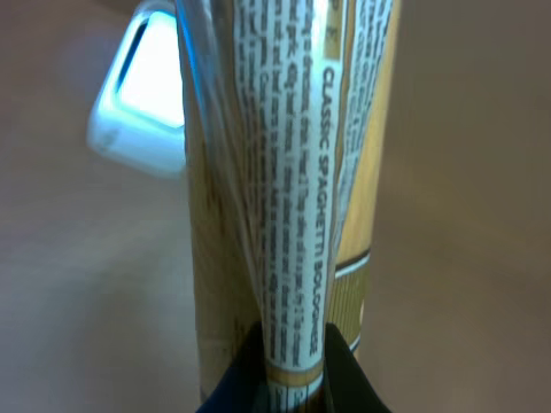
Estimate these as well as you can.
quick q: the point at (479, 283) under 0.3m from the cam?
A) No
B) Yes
A)
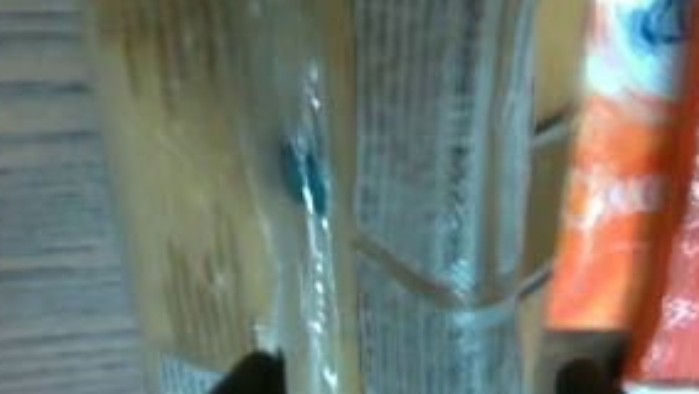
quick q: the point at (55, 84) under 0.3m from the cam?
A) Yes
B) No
A)
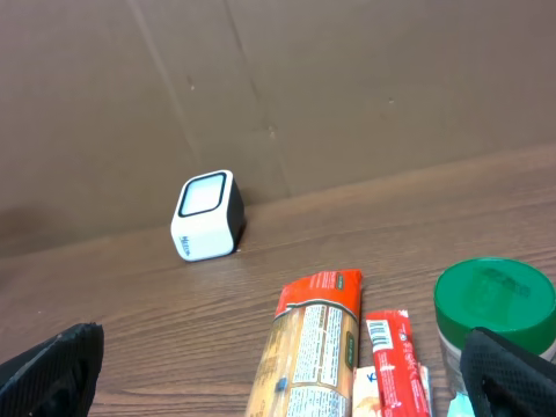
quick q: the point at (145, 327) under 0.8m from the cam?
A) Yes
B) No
A)
